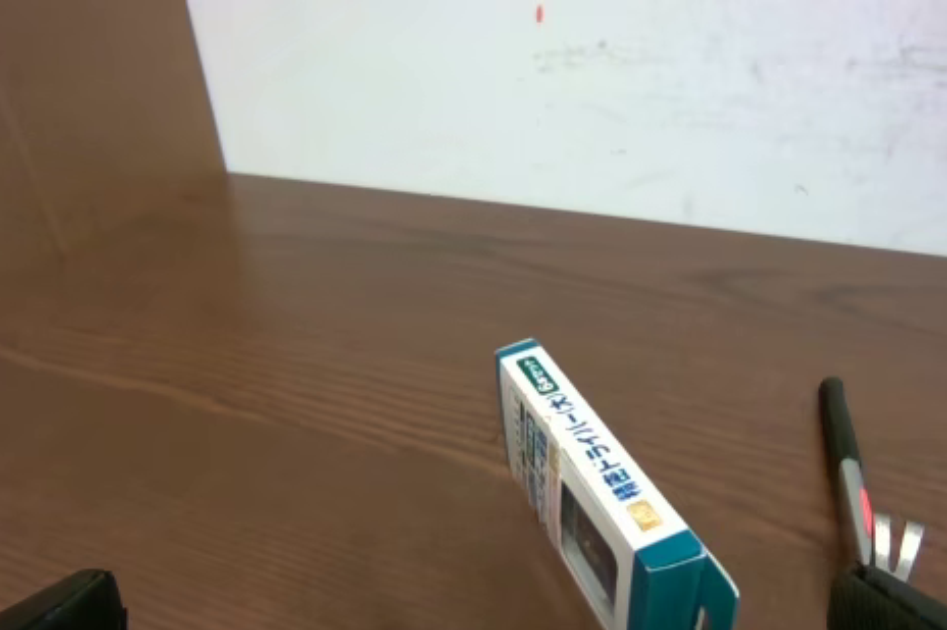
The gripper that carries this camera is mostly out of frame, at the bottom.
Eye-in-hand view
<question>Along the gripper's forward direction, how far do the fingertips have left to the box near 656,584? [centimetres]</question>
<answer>8.6 cm</answer>
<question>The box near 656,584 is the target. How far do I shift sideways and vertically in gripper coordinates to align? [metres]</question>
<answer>Right: 0.050 m / down: 0.080 m</answer>
